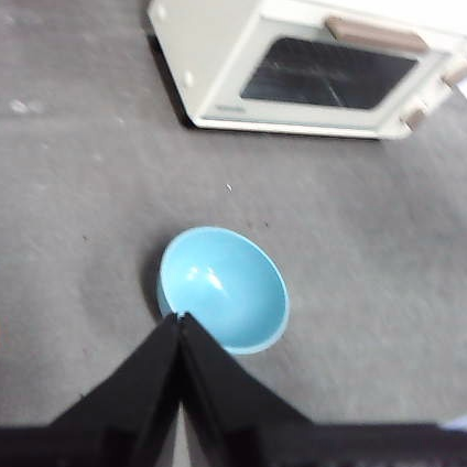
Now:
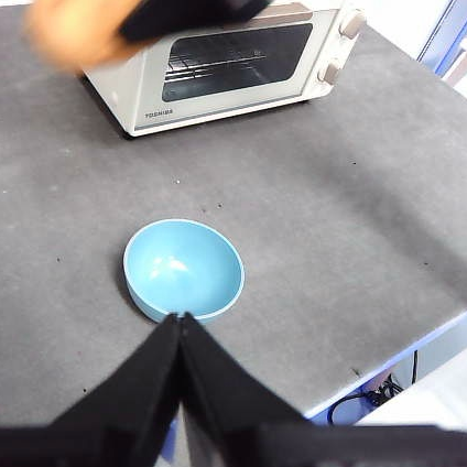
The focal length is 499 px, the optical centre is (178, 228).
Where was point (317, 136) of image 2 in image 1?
[380, 178]
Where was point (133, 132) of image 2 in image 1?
[197, 121]
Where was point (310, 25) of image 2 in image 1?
[414, 62]
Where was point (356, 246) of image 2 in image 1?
[399, 309]
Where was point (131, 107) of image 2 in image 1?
[204, 93]
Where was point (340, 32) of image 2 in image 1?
[443, 78]
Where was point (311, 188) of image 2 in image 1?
[363, 233]
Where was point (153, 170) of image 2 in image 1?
[205, 167]
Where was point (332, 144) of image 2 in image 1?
[393, 191]
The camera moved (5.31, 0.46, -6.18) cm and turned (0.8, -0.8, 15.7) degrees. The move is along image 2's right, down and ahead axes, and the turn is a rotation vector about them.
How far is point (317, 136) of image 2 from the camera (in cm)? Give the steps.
In image 1: (380, 178)
Lens distortion: small
Without the rotation = (380, 178) rotated by (-0.8, 0.8, -15.7) degrees = (367, 131)
Shift in x = 367 - 317 = 50 px
Pixels from centre = 367 - 178 = 189 px
Depth = (focal length * move right - pixels from centre * move ahead) / shift = (499 * 5.31 - 189 * (-6.18)) / 50 = (2649.69 - (-1168.02)) / 50 = 3817.71 / 50 = 76.4 cm
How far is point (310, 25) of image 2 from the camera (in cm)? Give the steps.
In image 1: (414, 62)
Lens distortion: small
Without the rotation = (414, 62) rotated by (-0.8, 0.8, -15.7) degrees = (368, 10)
Shift in x = 368 - 310 = 58 px
Pixels from centre = 368 - 178 = 190 px
Depth = (focal length * move right - pixels from centre * move ahead) / shift = (499 * 5.31 - 190 * (-6.18)) / 58 = (2649.69 - (-1174.2)) / 58 = 3823.89 / 58 = 65.9 cm
